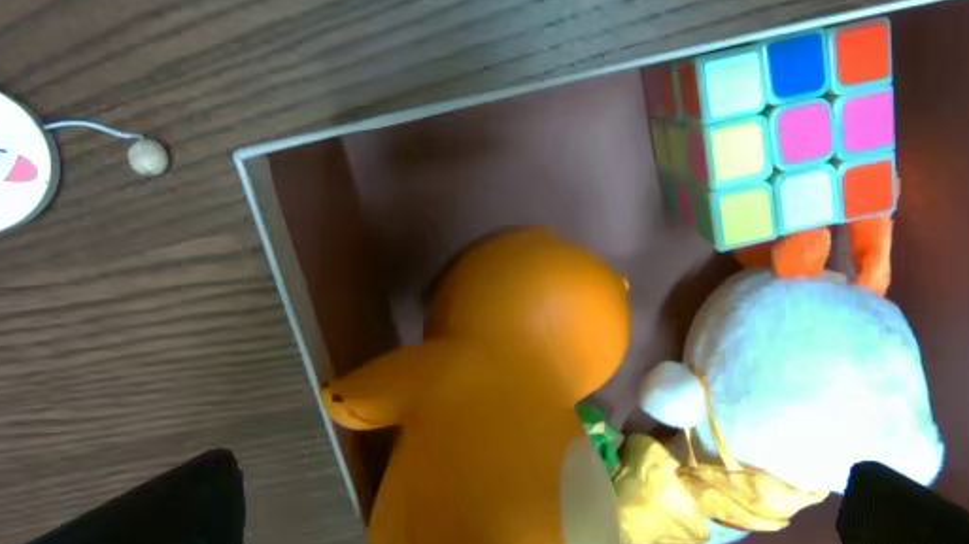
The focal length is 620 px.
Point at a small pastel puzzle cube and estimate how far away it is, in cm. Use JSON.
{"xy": [773, 112], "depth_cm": 17.3}
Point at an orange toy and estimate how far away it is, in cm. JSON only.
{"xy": [495, 527], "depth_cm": 12.6}
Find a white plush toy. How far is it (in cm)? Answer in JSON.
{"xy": [801, 346], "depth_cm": 18.3}
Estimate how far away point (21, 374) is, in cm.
23.4
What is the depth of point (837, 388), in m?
0.18
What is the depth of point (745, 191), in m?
0.18
